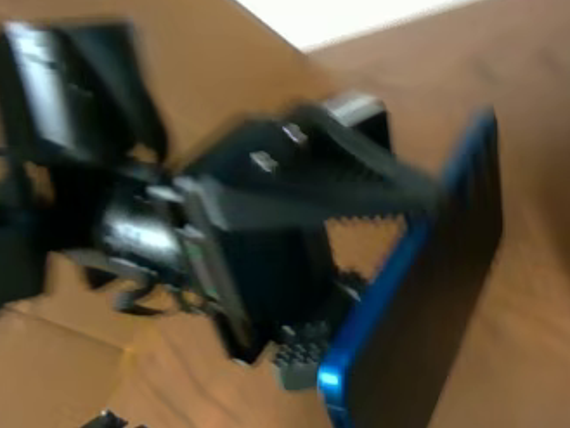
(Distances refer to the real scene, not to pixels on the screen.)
* **straight-line distance the spot at pixel <375, 233> to the spot at pixel <285, 363>:** 0.33m
* **d(the spot at pixel <335, 375>, the spot at pixel <560, 56>):** 0.41m
* **farthest of the spot at pixel <560, 56> and the spot at pixel <335, 375>:** the spot at pixel <560, 56>
* **the spot at pixel <179, 208> distance from lens:** 0.21m
* **far object the spot at pixel <447, 421> vs the spot at pixel <375, 233>:** the spot at pixel <375, 233>
* **the spot at pixel <285, 363> z-depth:** 0.25m
* **the spot at pixel <78, 2> depth:** 0.88m
